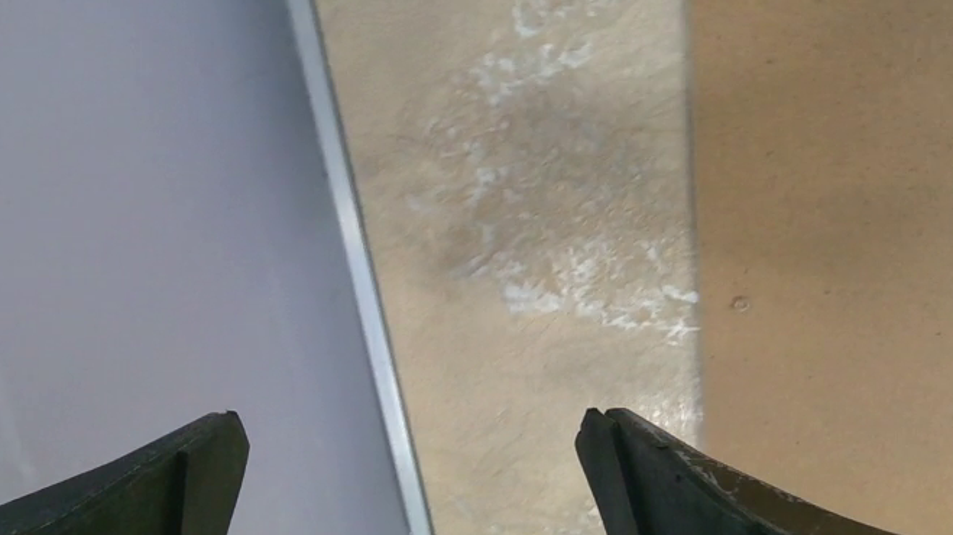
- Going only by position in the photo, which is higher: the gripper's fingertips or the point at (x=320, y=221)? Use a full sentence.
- In the photo, the point at (x=320, y=221) appears higher than the gripper's fingertips.
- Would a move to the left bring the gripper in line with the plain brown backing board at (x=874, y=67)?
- No.
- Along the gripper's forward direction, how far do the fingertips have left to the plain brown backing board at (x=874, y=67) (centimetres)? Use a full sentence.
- For the fingertips to be even with the plain brown backing board at (x=874, y=67), the arm must advance 7.8 centimetres.
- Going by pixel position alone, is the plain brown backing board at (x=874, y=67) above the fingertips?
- Yes.
